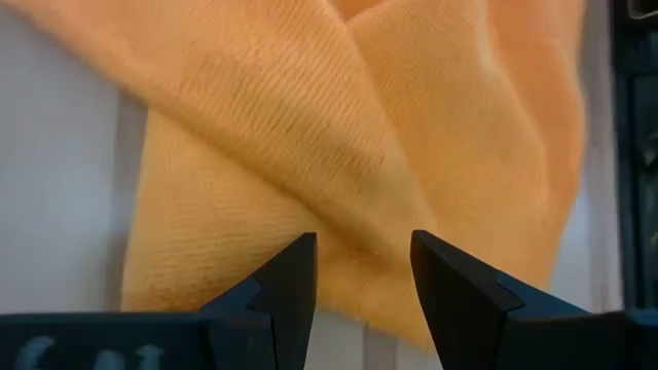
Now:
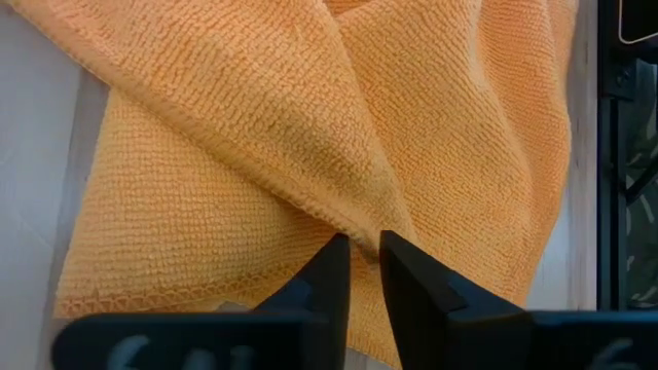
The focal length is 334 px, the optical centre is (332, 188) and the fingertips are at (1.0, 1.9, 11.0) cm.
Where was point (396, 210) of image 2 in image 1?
[414, 199]
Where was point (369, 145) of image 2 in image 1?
[384, 138]
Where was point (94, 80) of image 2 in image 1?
[131, 97]
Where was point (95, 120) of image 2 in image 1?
[135, 133]
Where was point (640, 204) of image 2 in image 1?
out of view
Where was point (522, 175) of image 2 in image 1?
[539, 156]
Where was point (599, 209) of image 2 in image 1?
[620, 187]
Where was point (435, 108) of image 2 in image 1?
[448, 98]
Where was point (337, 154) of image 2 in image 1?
[354, 150]
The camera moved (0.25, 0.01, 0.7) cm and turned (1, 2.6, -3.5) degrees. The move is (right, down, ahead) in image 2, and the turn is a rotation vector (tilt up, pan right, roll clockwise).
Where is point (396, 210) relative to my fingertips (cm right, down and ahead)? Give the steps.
In image 1: (414, 199)
Lens distortion: small
Without the rotation = (414, 199) rotated by (-1, -2.6, 3.5) degrees = (397, 209)
Parallax in x = 397 - 396 = 1 px, too small to triangulate
Depth by eye: about 11.6 cm
Right of the camera = (x - centre x) * depth / focal length = (396 - 332) * 11.6 / 334 = 2.2 cm
Down from the camera = (y - centre y) * depth / focal length = (210 - 188) * 11.6 / 334 = 0.8 cm
Offset = (right, down, depth) - fingertips = (2.2, 0.8, 11.6) - (1.0, 1.9, 11.0) = (1.2, -1.1, 0.6) cm
Between the fingers? maybe
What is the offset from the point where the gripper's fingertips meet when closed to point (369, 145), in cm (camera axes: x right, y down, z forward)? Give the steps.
In image 1: (384, 138)
Lens distortion: small
Without the rotation = (384, 138) rotated by (-1, -2.6, 3.5) degrees = (371, 147)
Parallax in x = 371 - 369 = 2 px, too small to triangulate
Depth by eye: about 10.5 cm
Right of the camera = (x - centre x) * depth / focal length = (369 - 332) * 10.5 / 334 = 1.2 cm
Down from the camera = (y - centre y) * depth / focal length = (145 - 188) * 10.5 / 334 = -1.4 cm
Offset = (right, down, depth) - fingertips = (1.2, -1.4, 10.5) - (1.0, 1.9, 11.0) = (0.2, -3.3, -0.5) cm
Between the fingers? no
